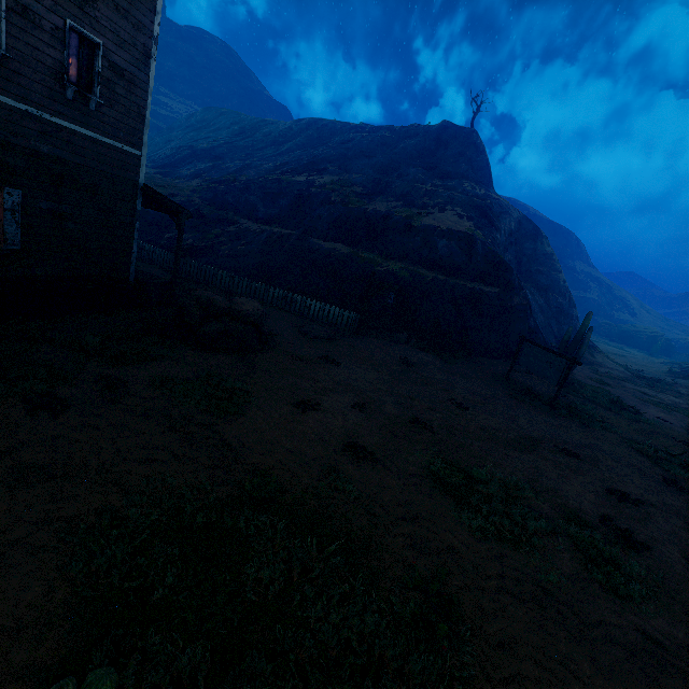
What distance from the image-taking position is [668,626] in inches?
200

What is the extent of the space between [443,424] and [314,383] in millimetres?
3812

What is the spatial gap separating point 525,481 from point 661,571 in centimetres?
249

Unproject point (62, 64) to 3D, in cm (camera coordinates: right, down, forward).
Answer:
(-661, -658, 809)

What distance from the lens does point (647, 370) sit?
37.2 metres

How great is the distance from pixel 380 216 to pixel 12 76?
20.2m

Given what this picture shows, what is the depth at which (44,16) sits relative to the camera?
24.6 ft

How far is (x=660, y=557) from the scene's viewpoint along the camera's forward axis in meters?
6.59

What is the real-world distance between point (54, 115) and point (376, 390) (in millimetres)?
10824

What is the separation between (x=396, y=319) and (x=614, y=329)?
3359 inches

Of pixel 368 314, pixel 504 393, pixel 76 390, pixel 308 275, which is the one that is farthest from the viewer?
pixel 308 275

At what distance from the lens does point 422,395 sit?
11484 mm

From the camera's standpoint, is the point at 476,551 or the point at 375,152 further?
the point at 375,152

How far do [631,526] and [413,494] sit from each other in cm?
503

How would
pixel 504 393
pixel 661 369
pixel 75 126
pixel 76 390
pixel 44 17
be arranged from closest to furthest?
1. pixel 76 390
2. pixel 44 17
3. pixel 75 126
4. pixel 504 393
5. pixel 661 369

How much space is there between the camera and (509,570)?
17.3 feet

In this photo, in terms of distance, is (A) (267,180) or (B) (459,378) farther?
(A) (267,180)

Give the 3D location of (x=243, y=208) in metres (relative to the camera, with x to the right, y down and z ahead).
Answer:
(-8.67, -11.74, 29.69)

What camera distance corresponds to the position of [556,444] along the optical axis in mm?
10648

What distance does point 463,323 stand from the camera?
1928cm

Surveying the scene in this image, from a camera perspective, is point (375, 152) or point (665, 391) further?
point (375, 152)

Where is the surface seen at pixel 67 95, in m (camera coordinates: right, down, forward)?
(-6.69, -6.01, 8.31)

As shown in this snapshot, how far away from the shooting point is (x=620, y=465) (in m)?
10.4
